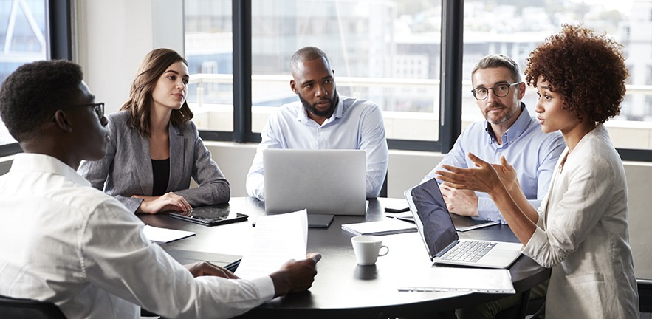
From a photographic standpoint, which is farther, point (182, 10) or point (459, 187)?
point (182, 10)

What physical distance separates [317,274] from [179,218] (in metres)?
0.88

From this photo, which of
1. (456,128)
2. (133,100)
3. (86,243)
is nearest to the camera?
(86,243)

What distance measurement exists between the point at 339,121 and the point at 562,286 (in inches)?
60.9

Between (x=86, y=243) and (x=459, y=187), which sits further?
(x=459, y=187)

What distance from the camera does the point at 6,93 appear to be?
1501 millimetres

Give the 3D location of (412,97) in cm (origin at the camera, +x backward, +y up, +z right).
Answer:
(-467, 40, 56)

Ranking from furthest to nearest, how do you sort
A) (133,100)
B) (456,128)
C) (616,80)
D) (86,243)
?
(456,128), (133,100), (616,80), (86,243)

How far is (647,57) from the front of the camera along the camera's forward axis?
417cm

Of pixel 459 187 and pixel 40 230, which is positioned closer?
pixel 40 230

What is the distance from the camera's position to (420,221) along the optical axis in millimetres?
2111

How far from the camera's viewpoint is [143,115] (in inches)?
118

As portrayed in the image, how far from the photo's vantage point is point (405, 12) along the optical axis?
4.59 metres

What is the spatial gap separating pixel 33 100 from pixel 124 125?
1500 mm

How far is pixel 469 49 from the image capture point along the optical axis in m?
4.47

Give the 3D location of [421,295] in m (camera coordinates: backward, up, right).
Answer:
(-1.71, -0.33, 0.23)

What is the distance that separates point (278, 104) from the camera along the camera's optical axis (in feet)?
16.4

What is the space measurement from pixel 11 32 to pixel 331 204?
9.18 feet

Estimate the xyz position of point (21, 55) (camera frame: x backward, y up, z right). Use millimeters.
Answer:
(-4457, 652, -1904)

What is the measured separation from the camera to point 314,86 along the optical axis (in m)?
3.30

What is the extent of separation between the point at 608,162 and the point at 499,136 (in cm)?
101

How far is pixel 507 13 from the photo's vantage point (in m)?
4.40

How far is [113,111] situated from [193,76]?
2.00 feet
